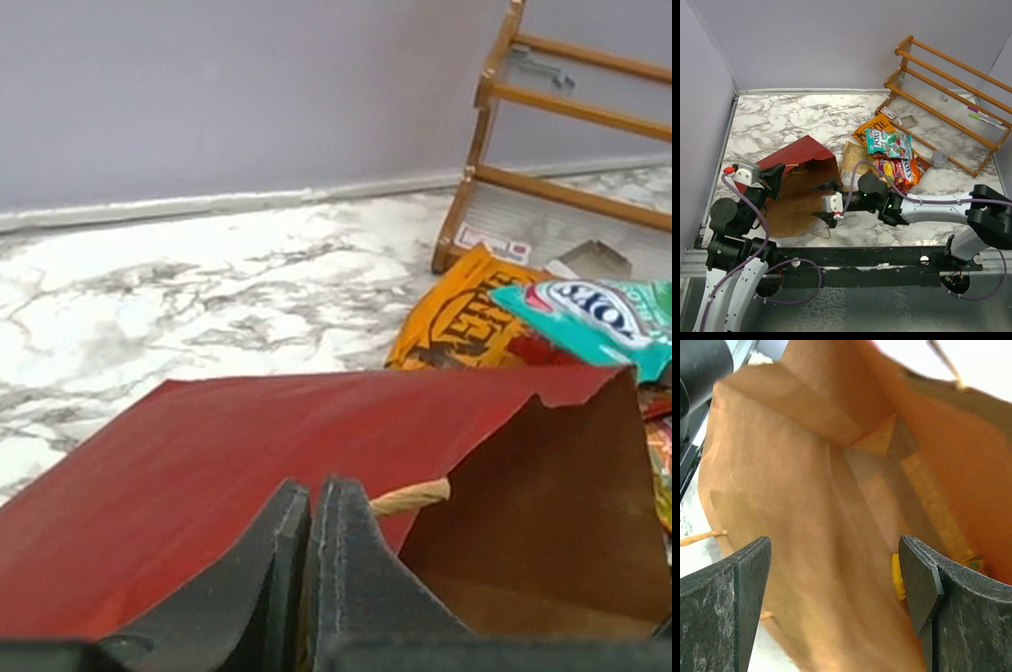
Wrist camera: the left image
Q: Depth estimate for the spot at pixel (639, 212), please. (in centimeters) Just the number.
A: 80.4
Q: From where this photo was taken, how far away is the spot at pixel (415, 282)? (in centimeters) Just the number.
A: 70.4
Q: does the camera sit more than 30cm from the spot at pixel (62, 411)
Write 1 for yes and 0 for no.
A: 1
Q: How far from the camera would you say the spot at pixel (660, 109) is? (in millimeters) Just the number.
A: 682
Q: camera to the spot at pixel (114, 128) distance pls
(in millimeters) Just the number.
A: 708
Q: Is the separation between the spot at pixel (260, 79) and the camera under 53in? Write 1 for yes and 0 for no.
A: 1
